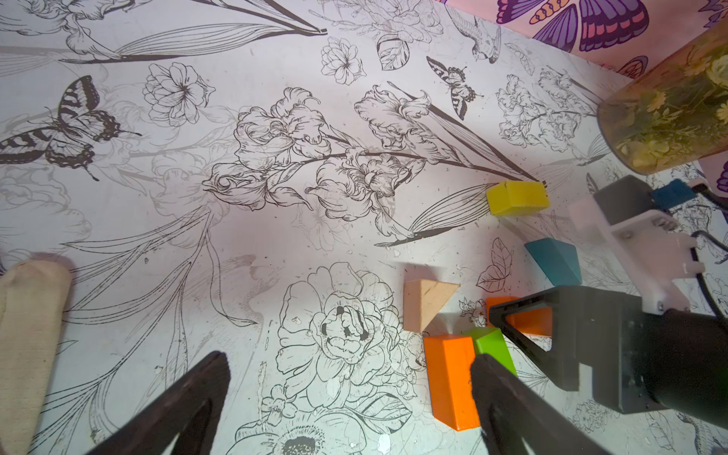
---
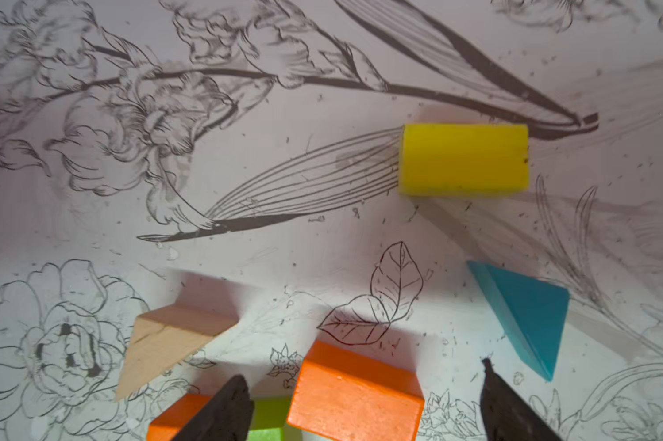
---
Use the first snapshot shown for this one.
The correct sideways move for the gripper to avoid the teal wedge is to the left.
